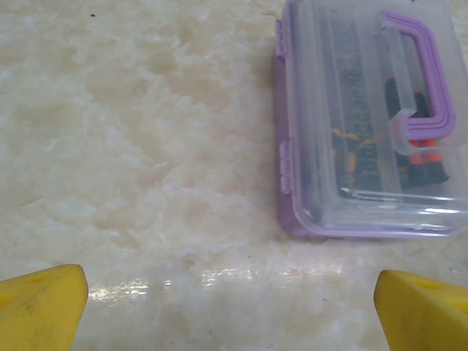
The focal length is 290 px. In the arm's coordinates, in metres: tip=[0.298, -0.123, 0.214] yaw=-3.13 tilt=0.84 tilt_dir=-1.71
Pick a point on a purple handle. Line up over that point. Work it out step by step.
Purple handle: at (439, 126)
Spot straight below the gripper: (195, 286)
Offset right in the image ≈ 0.180 m
Offset up in the image ≈ 0.120 m
Image right, in the arm's axes = (cos(yaw), sin(yaw)) = (cos(-3.13), sin(-3.13)) = (-1.000, -0.012)
Image up, in the arm's axes = (-sin(yaw), cos(yaw)) = (0.012, -1.000)
Move = offset right × image right + offset up × image up = 0.180 × (-1.000, -0.012) + 0.120 × (0.012, -1.000) = (-0.179, -0.122) m
New position = tip + move = (0.298, -0.123) + (-0.179, -0.122) = (0.119, -0.245) m
Length of the move = √((-0.179)² + (-0.122)²) = 0.217 m
Lined up already (within 0.02 m)? 0.217 ≥ 0.02, so no
